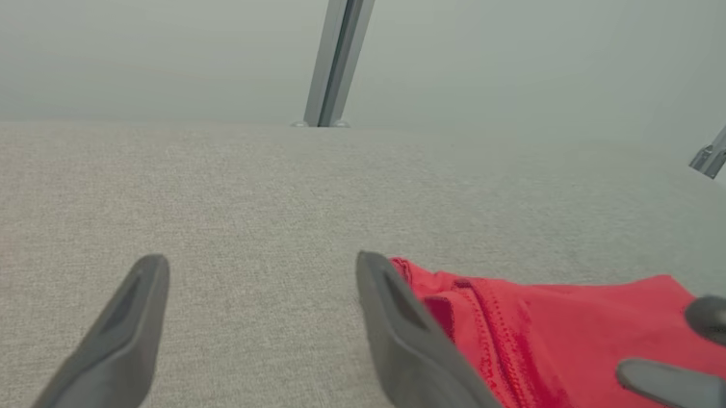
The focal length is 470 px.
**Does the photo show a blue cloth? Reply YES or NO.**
NO

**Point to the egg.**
no egg in this image

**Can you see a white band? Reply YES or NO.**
NO

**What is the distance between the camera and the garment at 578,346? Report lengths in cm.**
~21.5 cm

